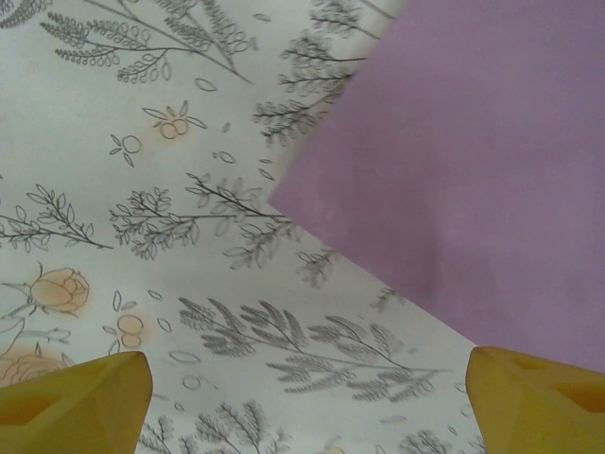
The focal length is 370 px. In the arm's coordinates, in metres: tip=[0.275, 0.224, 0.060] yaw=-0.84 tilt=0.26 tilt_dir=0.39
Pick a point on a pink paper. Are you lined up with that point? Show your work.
Pink paper: pixel (452, 175)
Where the gripper would land: (296, 299)
Gap right in the picture ≈ 0.056 m
Gap up in the picture ≈ 0.045 m
Picture right, in the arm's axes = (cos(yaw), sin(yaw)) = (cos(-0.84), sin(-0.84)) = (0.667, -0.745)
Picture up, in the arm's axes = (-sin(yaw), cos(yaw)) = (0.745, 0.667)
Move = gap right × picture right + gap up × picture up = 0.056 × (0.667, -0.745) + 0.045 × (0.745, 0.667) = (0.071, -0.012) m
New position = tip + move = (0.275, 0.224) + (0.071, -0.012) = (0.346, 0.212) m
Distance to move = √(0.071² + (-0.012)²) = 0.072 m
Lined up (within 0.02 m)? 0.072 ≥ 0.02, so no
